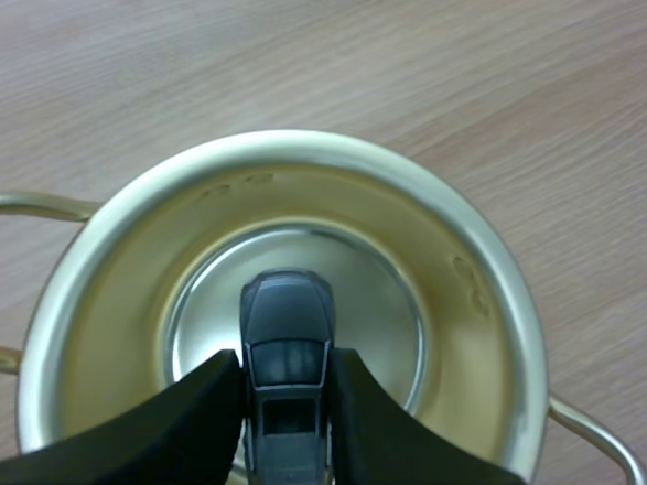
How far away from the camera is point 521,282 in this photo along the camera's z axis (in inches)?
5.62

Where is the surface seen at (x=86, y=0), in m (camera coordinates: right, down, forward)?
(-0.115, -0.118, 0.211)

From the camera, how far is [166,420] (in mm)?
74

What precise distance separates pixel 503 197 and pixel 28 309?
0.763 ft

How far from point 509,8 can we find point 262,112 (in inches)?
5.49

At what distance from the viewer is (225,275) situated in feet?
0.660

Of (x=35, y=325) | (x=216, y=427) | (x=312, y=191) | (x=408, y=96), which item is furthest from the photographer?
(x=408, y=96)

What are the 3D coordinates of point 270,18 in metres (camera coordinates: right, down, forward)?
(-0.026, -0.112, 0.214)

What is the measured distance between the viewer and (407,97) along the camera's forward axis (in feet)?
0.699

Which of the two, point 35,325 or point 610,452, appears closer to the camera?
point 35,325

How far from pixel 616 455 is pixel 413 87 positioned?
20.8cm

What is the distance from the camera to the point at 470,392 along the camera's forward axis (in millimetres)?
167

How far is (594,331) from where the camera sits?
0.208 metres

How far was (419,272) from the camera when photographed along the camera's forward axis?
0.192m

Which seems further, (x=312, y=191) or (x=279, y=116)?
(x=279, y=116)

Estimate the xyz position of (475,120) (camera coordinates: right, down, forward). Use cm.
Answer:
(7.7, -6.1, 21.3)

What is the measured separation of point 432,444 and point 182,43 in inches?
8.38

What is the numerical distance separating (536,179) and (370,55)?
0.104 meters

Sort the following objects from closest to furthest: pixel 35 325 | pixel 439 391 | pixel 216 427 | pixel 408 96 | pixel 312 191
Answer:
pixel 216 427
pixel 35 325
pixel 312 191
pixel 439 391
pixel 408 96

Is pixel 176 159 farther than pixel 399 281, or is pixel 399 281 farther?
pixel 399 281

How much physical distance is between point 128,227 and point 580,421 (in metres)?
0.219

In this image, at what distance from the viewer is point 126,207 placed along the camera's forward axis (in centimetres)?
13.8

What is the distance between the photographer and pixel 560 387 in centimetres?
20.5
